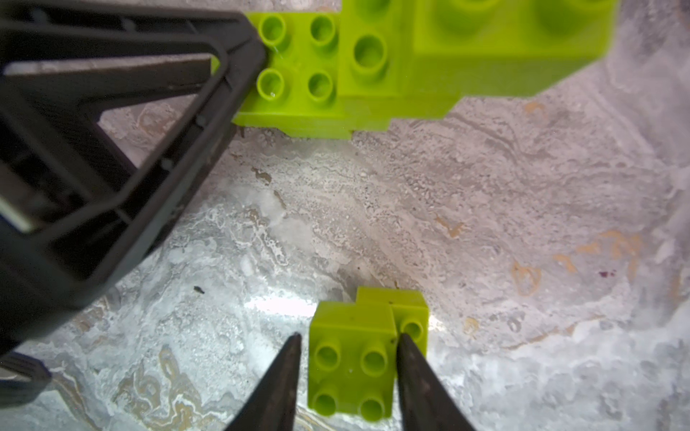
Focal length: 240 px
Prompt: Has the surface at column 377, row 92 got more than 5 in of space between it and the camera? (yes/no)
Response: no

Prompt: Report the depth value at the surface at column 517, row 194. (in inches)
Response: approx. 4.5 in

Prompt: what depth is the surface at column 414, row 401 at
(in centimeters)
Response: approx. 7.4 cm

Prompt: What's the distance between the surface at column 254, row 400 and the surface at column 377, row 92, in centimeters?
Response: approx. 8.3 cm

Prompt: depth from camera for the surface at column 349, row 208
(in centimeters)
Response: approx. 12.3 cm

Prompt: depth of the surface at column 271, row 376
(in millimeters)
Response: approx. 74 mm

